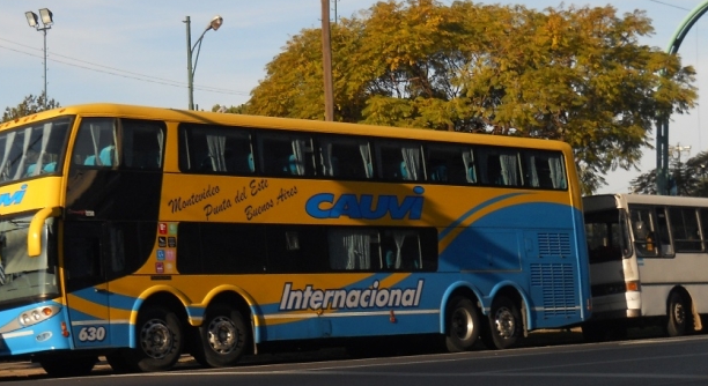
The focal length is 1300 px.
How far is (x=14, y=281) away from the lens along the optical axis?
18.3 m

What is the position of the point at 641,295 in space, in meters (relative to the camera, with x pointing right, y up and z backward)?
(5.94, -2.11, -26.99)

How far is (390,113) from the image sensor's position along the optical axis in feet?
115

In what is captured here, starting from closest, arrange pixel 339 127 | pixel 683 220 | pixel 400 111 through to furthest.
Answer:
pixel 339 127, pixel 683 220, pixel 400 111

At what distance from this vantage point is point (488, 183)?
2417cm

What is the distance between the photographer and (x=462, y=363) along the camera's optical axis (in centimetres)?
1754

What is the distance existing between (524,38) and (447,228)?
14152 millimetres

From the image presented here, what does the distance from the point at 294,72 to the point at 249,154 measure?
17.2 m

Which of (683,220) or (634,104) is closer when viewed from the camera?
(683,220)

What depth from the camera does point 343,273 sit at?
21.8 metres

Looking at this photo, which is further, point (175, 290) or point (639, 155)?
point (639, 155)

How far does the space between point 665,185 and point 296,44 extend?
11.8 m

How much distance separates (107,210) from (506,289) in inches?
347

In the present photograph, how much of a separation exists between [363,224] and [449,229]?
1.96 meters

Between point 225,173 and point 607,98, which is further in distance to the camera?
point 607,98

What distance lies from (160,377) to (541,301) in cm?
1041

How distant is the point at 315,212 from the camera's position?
843 inches

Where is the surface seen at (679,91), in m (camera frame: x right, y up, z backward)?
(9.22, 2.87, -36.95)

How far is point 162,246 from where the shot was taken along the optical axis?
19386 mm

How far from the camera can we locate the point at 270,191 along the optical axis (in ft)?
68.1

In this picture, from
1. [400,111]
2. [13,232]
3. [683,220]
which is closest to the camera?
[13,232]

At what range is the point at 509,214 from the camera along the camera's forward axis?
2446cm

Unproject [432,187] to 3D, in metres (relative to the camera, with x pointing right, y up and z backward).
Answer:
(1.39, 0.09, -23.20)
